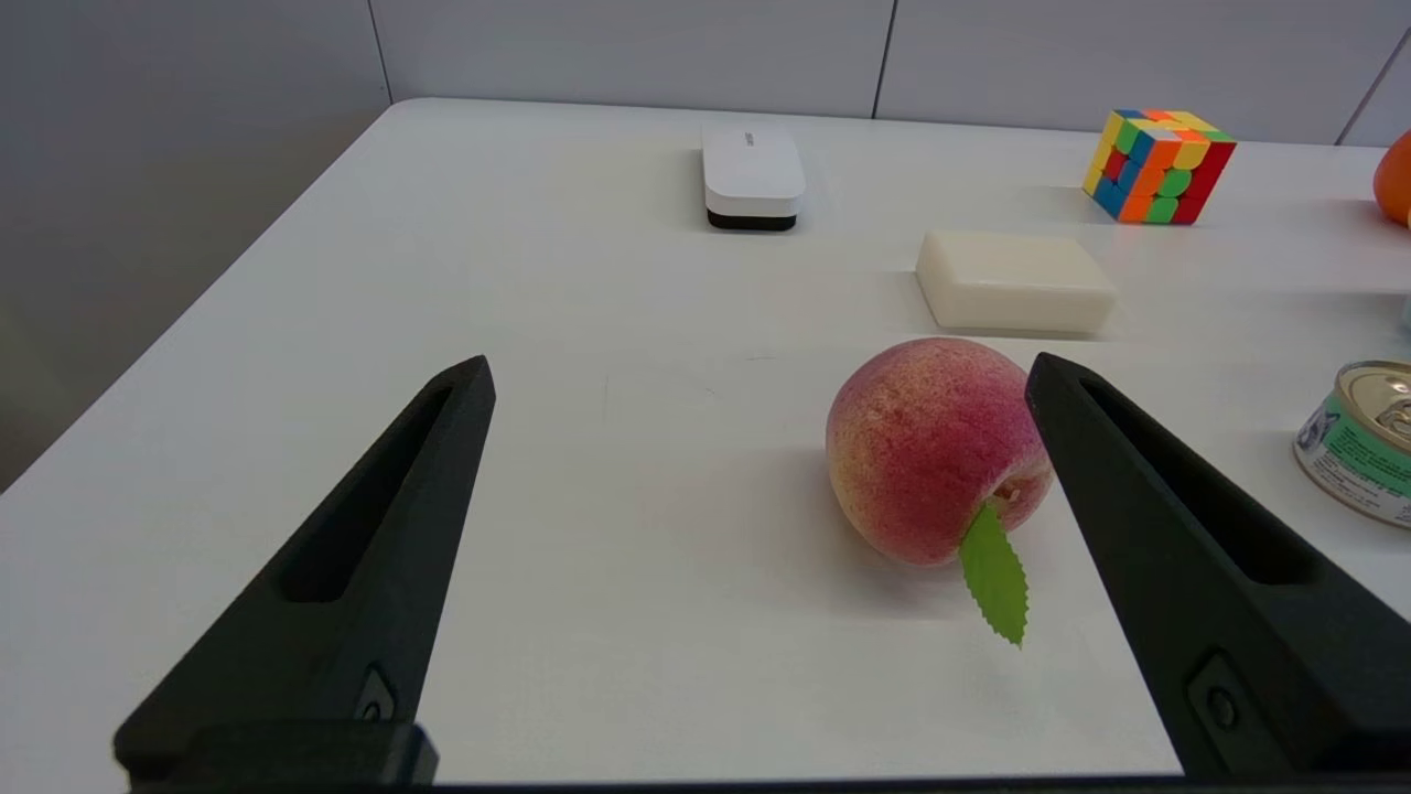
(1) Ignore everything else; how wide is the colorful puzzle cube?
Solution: 7.7 cm
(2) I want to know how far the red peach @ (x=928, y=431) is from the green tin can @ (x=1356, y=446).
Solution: 19.3 cm
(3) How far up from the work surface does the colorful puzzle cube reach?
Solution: 5.6 cm
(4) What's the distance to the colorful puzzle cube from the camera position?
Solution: 44.3 cm
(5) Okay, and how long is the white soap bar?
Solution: 9.3 cm
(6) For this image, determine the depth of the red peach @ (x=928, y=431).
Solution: 21.0 cm
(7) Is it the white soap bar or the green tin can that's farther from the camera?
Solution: The white soap bar
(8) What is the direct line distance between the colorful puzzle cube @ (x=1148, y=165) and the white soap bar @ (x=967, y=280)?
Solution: 20.1 cm
